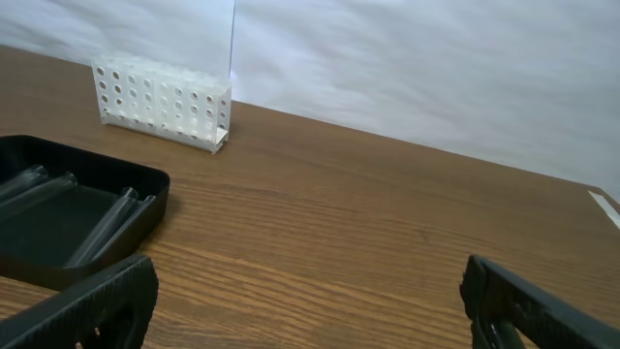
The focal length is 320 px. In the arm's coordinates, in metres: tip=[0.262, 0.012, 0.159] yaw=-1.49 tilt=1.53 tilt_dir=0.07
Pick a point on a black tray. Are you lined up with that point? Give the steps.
Black tray: pixel (37, 248)
Spot straight below the gripper: below the picture
Offset right in the picture ~ -0.213 m
Offset up in the picture ~ 0.133 m
Picture right, in the arm's axes = (cos(yaw), sin(yaw)) = (cos(-1.49), sin(-1.49)) = (0.081, -0.997)
Picture up, in the arm's axes = (-sin(yaw), cos(yaw)) = (0.997, 0.081)
Move = offset right * picture right + offset up * picture up = -0.213 * (0.081, -0.997) + 0.133 * (0.997, 0.081) = (0.115, 0.223) m
Goal = tip + move = (0.262, 0.012) + (0.115, 0.223) = (0.377, 0.235) m
Length of the move = sqrt(0.115**2 + 0.223**2) = 0.251 m
Lined up (within 0.02 m)? 0.251 >= 0.02, so no
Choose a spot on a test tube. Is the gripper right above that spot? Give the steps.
Test tube: pixel (31, 177)
Spot straight below the gripper: below the picture
Offset right in the picture ~ -0.276 m
Offset up in the picture ~ 0.215 m
Picture right, in the arm's axes = (cos(yaw), sin(yaw)) = (cos(-1.49), sin(-1.49)) = (0.081, -0.997)
Picture up, in the arm's axes = (-sin(yaw), cos(yaw)) = (0.997, 0.081)
Move = offset right * picture right + offset up * picture up = -0.276 * (0.081, -0.997) + 0.215 * (0.997, 0.081) = (0.192, 0.293) m
Goal = tip + move = (0.262, 0.012) + (0.192, 0.293) = (0.454, 0.305) m
Length of the move = sqrt(0.192**2 + 0.293**2) = 0.350 m
Lined up (within 0.02 m)? 0.350 >= 0.02, so no
